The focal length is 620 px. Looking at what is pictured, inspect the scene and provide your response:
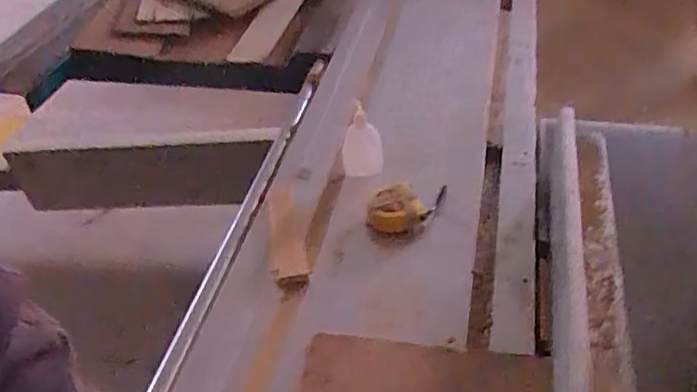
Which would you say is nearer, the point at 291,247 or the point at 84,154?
the point at 291,247

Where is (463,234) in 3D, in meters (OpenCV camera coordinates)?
(0.110, 0.037, 0.589)

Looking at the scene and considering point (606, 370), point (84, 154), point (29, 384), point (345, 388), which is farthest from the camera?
point (84, 154)

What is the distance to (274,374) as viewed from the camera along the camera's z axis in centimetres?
53.2

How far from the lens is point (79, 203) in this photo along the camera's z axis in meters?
1.856

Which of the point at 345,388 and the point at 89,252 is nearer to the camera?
the point at 345,388

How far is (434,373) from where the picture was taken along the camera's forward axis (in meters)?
0.519

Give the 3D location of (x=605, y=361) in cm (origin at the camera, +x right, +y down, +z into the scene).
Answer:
(18.8, 12.1, 45.1)

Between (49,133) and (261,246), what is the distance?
140.9cm

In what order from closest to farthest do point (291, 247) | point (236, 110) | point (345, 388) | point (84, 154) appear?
point (345, 388), point (291, 247), point (236, 110), point (84, 154)

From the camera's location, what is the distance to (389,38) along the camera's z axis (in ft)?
3.031

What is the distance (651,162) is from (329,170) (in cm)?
37.1

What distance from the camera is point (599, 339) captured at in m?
0.464

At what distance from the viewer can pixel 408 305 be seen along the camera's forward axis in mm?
560

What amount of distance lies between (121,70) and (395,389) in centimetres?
77.0

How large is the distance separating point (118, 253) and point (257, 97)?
735mm

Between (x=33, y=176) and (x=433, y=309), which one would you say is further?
(x=33, y=176)

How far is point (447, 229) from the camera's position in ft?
1.992

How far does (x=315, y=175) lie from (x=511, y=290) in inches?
10.41

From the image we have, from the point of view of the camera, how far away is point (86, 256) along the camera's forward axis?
6.259 ft

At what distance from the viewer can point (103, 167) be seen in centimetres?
179.6

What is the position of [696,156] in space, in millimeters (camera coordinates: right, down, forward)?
(391, -45, 695)

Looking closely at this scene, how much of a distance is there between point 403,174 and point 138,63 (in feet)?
1.811
